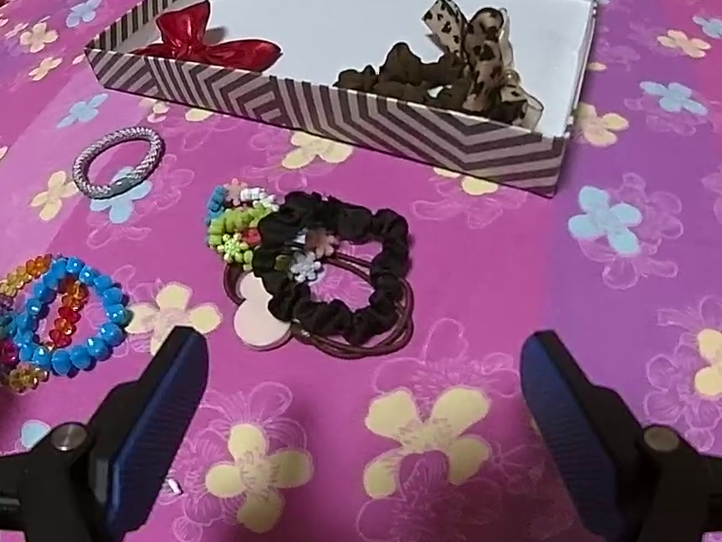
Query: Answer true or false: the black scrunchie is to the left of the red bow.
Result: false
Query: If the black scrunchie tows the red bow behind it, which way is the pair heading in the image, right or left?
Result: right
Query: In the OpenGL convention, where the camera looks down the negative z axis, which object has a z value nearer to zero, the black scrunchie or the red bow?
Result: the black scrunchie
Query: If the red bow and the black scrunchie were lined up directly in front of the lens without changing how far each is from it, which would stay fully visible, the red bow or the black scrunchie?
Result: the black scrunchie
